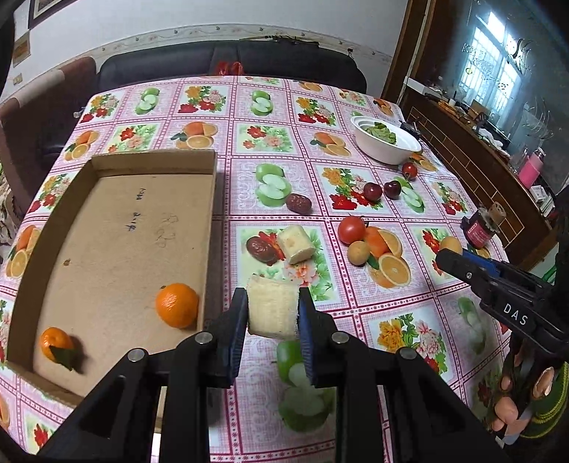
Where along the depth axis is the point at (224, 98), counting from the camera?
In camera coordinates, the point at (224, 98) has a depth of 40.6 cm.

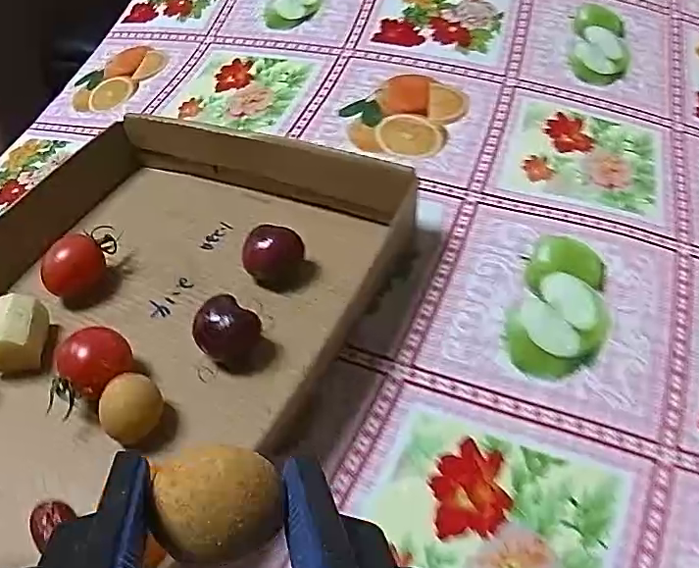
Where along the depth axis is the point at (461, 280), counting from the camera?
In camera coordinates, the point at (461, 280) has a depth of 29.1 cm.

